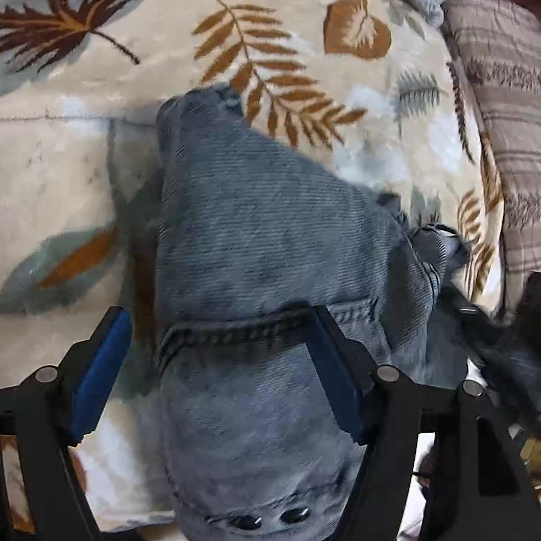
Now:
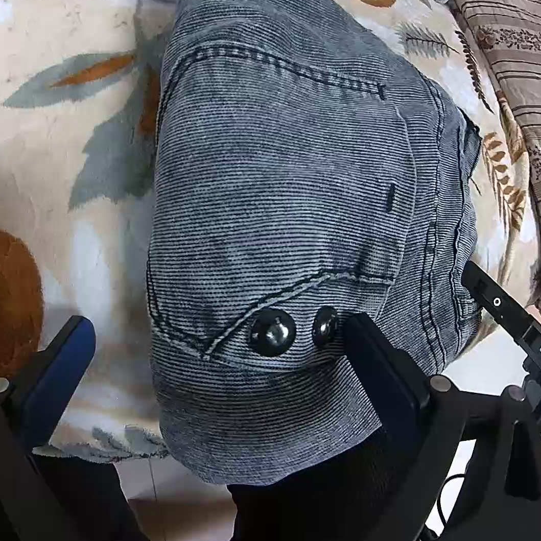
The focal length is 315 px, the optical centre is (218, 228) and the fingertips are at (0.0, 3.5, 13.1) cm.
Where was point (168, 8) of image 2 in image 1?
[146, 138]
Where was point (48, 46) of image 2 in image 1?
[18, 217]
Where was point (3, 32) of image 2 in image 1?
out of view
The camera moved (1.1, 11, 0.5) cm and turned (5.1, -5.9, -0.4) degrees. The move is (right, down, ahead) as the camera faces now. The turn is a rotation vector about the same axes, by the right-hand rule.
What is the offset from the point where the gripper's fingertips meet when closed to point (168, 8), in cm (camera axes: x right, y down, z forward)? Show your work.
Match in image 1: (146, 138)
Lens distortion: too large to triangulate
Depth ≈ 16.9 cm
Right of the camera ≈ -3.3 cm
Down from the camera ≈ -14.5 cm
Offset = (right, down, depth) - fingertips = (-3.3, -14.5, 16.9) - (0.0, 3.5, 13.1) = (-3.3, -18.0, 3.8) cm
Between the fingers? no
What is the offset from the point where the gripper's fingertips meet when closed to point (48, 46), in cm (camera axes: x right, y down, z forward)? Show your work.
Match in image 1: (18, 217)
Lens distortion: too large to triangulate
Depth ≈ 13.7 cm
Right of the camera ≈ -9.6 cm
Down from the camera ≈ -10.3 cm
Offset = (right, down, depth) - fingertips = (-9.6, -10.3, 13.7) - (0.0, 3.5, 13.1) = (-9.6, -13.8, 0.6) cm
Between the fingers? no
